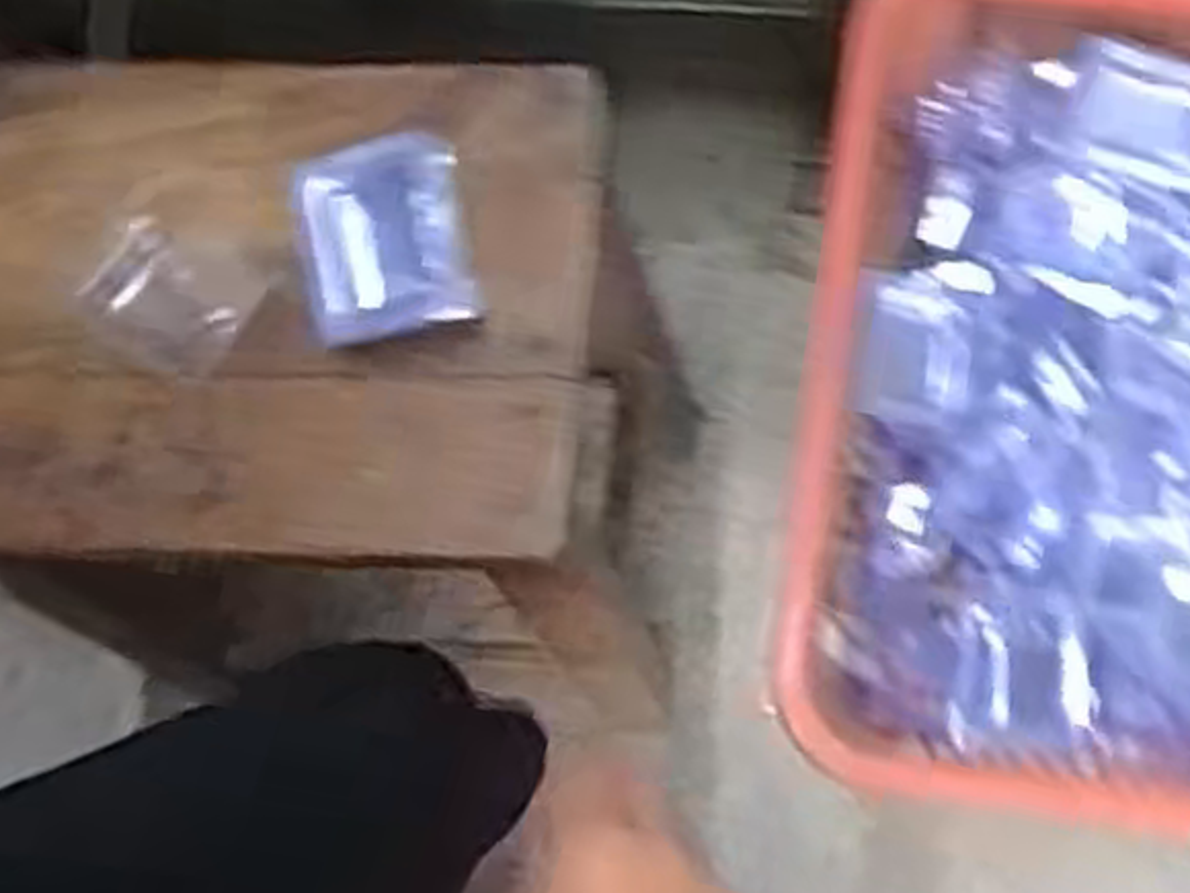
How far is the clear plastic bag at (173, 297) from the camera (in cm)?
73.9
